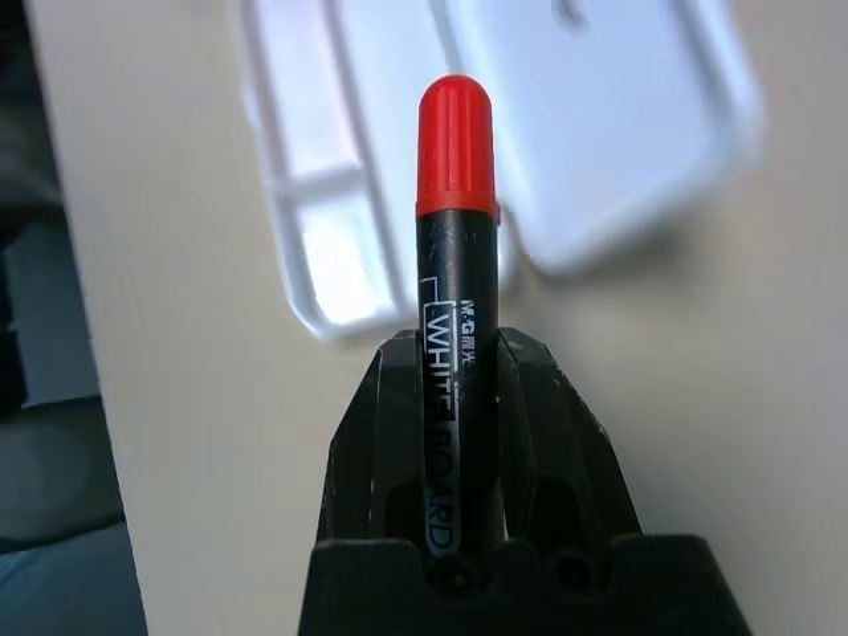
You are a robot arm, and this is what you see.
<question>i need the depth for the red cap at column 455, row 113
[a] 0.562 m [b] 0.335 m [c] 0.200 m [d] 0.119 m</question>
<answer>d</answer>
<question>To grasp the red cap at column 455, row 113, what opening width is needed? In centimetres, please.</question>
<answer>1.7 cm</answer>
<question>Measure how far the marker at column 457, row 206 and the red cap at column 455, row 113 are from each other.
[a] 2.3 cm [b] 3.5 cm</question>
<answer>a</answer>
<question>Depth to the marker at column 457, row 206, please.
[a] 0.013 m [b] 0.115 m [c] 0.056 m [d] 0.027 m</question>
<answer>b</answer>
